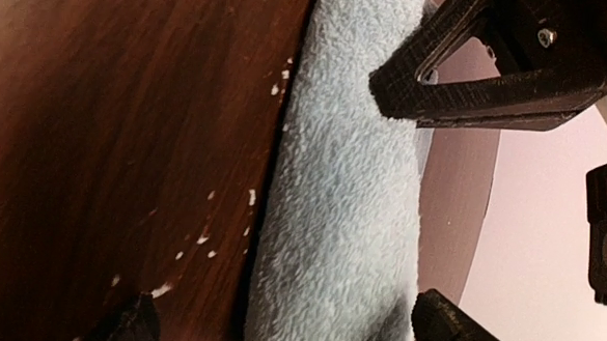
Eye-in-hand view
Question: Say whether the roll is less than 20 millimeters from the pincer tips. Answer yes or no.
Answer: No

